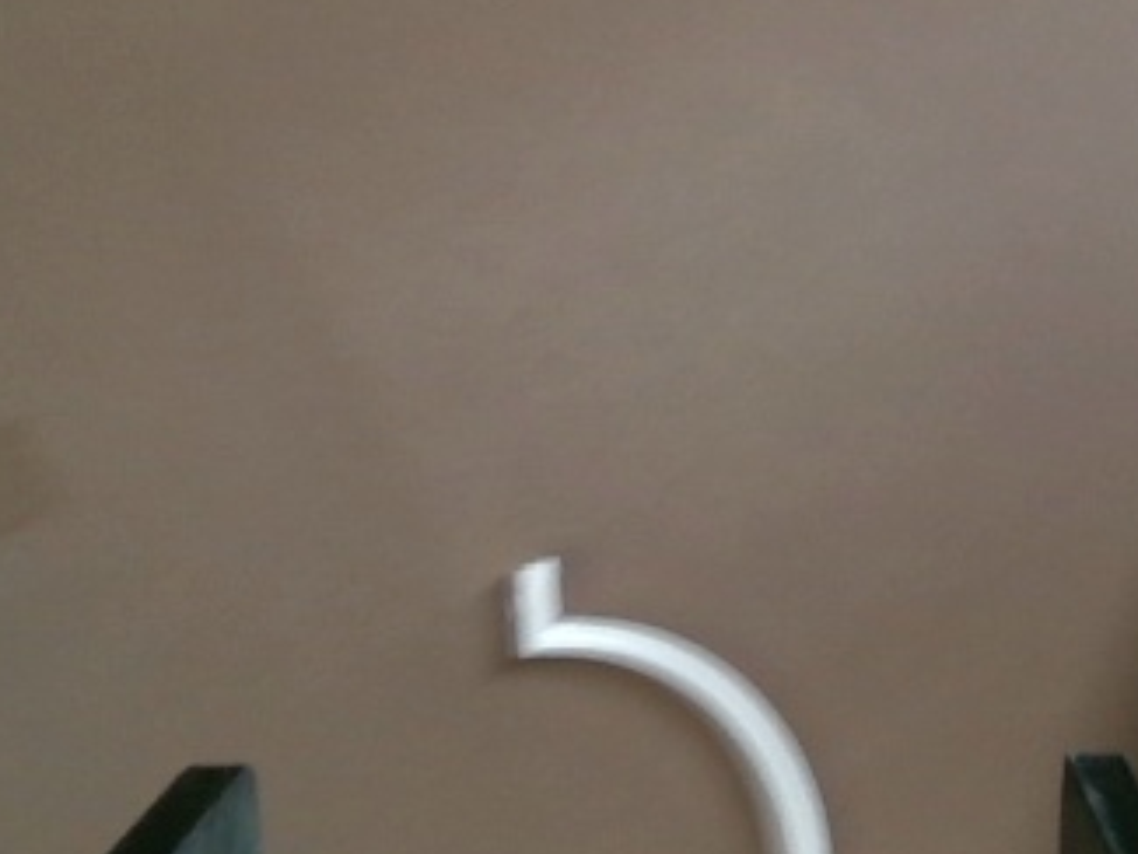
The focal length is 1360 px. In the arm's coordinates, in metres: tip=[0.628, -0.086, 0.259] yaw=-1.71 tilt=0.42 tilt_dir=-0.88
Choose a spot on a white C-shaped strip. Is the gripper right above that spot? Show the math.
White C-shaped strip: at (544, 631)
Going straight down, the gripper lands at: (473, 670)
Gap right in the picture ~ 0.019 m
Gap up in the picture ~ 0.011 m
Picture right, in the arm's axes = (cos(yaw), sin(yaw)) = (cos(-1.71), sin(-1.71)) = (-0.139, -0.990)
Picture up, in the arm's axes = (-sin(yaw), cos(yaw)) = (0.990, -0.139)
Move = gap right * picture right + gap up * picture up = 0.019 * (-0.139, -0.990) + 0.011 * (0.990, -0.139) = (0.008, -0.020) m
Target = tip + move = (0.628, -0.086) + (0.008, -0.020) = (0.636, -0.106) m
Distance to move = sqrt(0.008**2 + (-0.020)**2) = 0.022 m
Lined up (within 0.02 m)? 0.022 >= 0.02, so no
